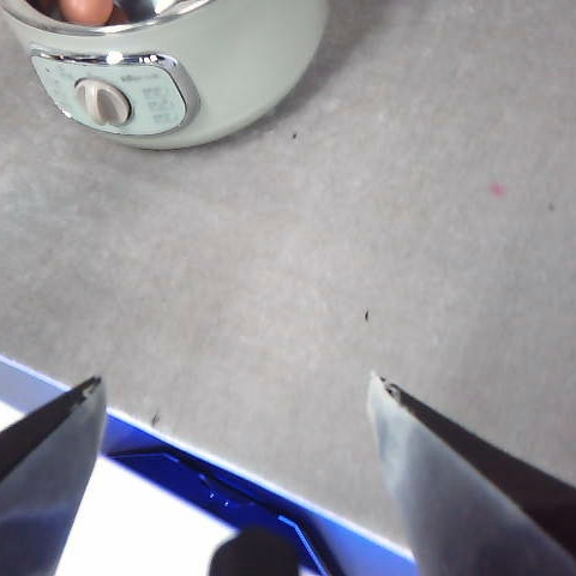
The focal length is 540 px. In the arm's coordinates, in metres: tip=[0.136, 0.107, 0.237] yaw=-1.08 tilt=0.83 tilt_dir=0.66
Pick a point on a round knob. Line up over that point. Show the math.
Round knob: pixel (108, 107)
Where the gripper would land: (309, 483)
Gap right in the image ~ -0.120 m
Gap up in the image ~ 0.232 m
Image right, in the arm's axes = (cos(yaw), sin(yaw)) = (cos(-1.08), sin(-1.08)) = (0.471, -0.882)
Image up, in the arm's axes = (-sin(yaw), cos(yaw)) = (0.882, 0.471)
Move = gap right * image right + gap up * image up = -0.120 * (0.471, -0.882) + 0.232 * (0.882, 0.471) = (0.148, 0.215) m
New position = tip + move = (0.136, 0.107) + (0.148, 0.215) = (0.284, 0.322) m
Length of the move = sqrt(0.148**2 + 0.215**2) = 0.261 m
Lined up before moving (within 0.02 m)? 0.261 >= 0.02, so no
